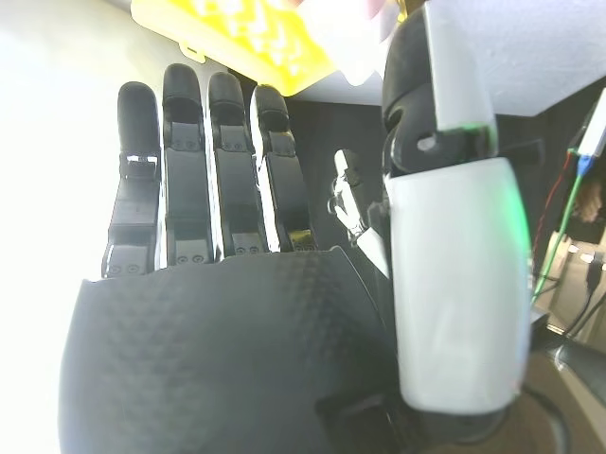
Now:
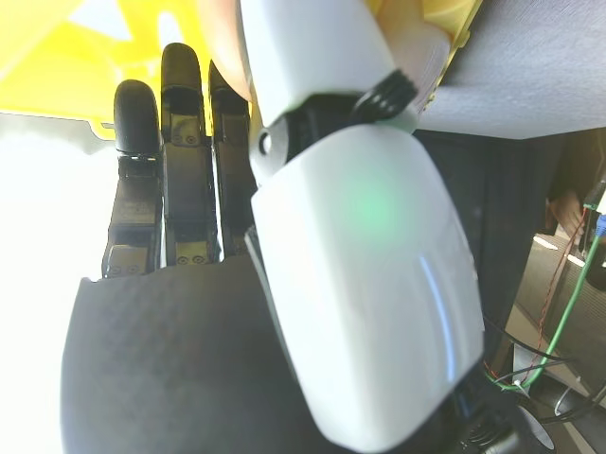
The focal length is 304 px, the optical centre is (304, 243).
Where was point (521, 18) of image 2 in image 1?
out of view
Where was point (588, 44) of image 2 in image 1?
out of view
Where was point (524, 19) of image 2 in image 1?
out of view
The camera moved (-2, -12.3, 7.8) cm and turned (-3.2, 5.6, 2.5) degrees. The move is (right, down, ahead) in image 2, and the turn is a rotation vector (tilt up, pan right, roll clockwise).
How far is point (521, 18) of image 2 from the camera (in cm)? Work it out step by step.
Same point in image 1: out of view, so can't triangulate
Depth by eye ≈ 13.8 cm
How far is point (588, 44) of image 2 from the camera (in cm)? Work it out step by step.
Same point in image 1: out of view, so can't triangulate
Depth by eye ≈ 15.3 cm
